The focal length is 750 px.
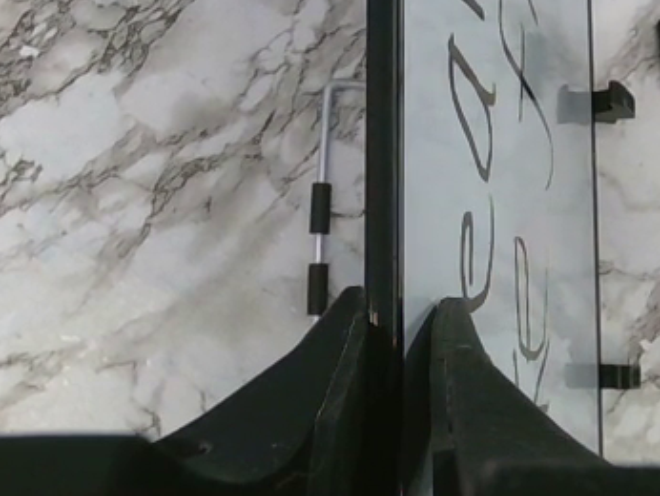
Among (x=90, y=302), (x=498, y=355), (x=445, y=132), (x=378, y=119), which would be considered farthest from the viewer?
(x=90, y=302)

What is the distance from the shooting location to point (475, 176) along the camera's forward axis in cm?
17.5

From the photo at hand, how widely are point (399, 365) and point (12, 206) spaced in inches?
11.79

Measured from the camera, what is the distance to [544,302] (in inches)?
10.06

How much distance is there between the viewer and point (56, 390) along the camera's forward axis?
1.208ft

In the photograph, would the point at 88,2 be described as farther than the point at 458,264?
Yes

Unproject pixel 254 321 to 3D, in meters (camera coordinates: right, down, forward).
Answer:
(-0.036, 0.036, 0.382)

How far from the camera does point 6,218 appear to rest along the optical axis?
0.371 metres

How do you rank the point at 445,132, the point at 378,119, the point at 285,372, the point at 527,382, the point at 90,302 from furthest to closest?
the point at 90,302 → the point at 527,382 → the point at 445,132 → the point at 378,119 → the point at 285,372

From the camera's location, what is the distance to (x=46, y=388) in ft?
1.206

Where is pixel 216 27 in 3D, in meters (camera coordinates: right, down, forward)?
(-0.057, -0.113, 0.390)

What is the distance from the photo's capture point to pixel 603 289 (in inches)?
16.14

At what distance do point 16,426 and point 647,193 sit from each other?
351mm

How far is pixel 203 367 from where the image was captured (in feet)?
1.237

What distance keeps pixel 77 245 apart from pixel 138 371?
0.067 m

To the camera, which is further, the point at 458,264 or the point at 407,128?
the point at 458,264

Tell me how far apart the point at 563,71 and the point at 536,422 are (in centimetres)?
25.8

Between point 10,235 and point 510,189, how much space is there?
25.7cm

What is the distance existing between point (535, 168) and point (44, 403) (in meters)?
0.254

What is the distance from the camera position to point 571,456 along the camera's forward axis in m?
0.076

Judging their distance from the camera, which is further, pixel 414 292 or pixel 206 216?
pixel 206 216

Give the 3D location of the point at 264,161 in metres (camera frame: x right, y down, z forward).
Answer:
(-0.032, -0.045, 0.388)

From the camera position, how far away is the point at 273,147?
38.9cm
